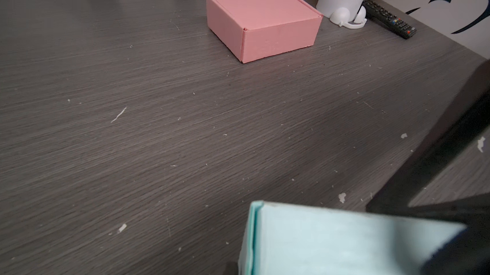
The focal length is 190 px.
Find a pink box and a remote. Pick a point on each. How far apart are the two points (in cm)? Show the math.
Pink box: at (261, 29), depth ≈ 25.8 cm
Remote: at (376, 11), depth ≈ 42.7 cm
Difference across the image ≈ 31.0 cm
Depth difference = 42.7 − 25.8 = 16.9 cm
Straight-line distance = √(difference across the image² + depth difference²) = √(31.0² + 16.9²) = 35.3 cm
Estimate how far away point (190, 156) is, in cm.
18.8
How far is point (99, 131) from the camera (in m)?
0.19
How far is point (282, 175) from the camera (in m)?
0.19
